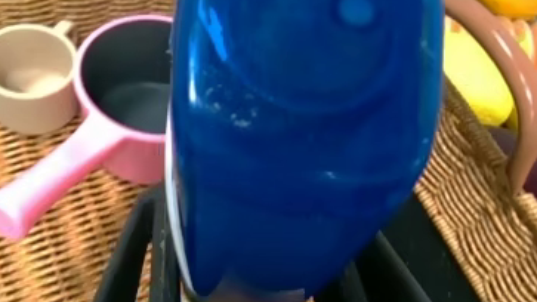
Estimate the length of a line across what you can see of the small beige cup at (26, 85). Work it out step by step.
True size: about 6.3 cm
Edge pixels: (23, 24), (30, 133)
Size in pixels = sqrt((30 - 23)^2 + (133 - 24)^2) = 109 px
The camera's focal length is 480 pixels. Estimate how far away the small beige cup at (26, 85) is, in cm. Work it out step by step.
Distance from the camera = focal length * true size / size in pixels = 480 * 6.3 / 109 = 27.7 cm
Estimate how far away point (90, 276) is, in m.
0.26
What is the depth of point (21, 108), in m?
0.26
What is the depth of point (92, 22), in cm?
30.6
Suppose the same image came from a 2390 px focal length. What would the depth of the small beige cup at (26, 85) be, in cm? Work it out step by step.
Distance from the camera = focal length * true size / size in pixels = 2390 * 6.3 / 109 = 138.1 cm
